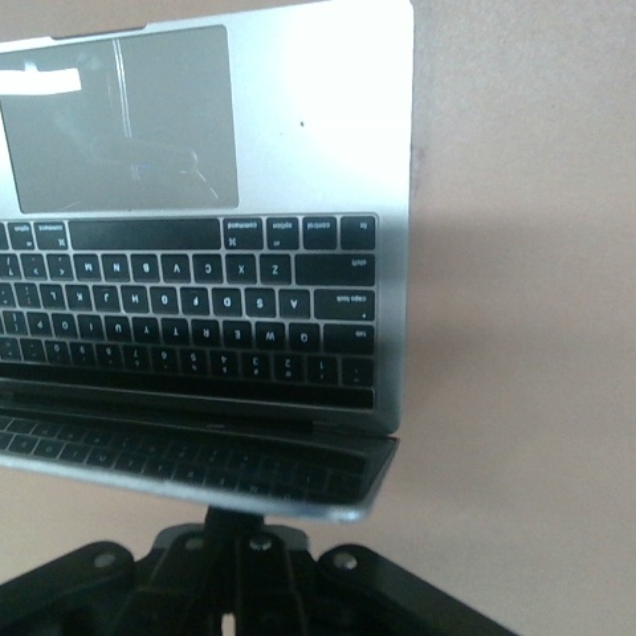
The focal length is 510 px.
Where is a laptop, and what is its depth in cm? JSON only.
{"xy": [160, 211], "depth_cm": 27.4}
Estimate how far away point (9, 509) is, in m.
0.389
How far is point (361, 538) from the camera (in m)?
0.315
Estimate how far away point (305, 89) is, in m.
0.236
